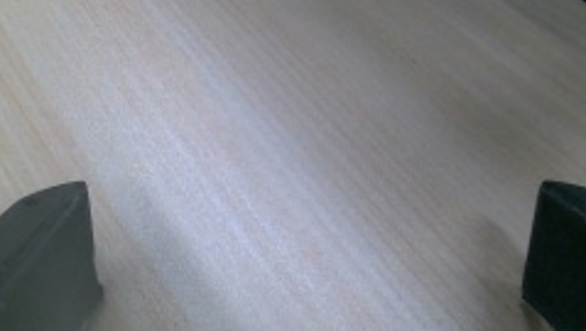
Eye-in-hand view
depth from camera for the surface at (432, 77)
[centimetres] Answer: About 12.7 cm.
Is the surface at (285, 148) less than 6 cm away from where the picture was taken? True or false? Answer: false
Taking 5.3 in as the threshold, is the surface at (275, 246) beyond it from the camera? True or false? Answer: false
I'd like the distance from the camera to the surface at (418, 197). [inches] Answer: Around 4.4 in.
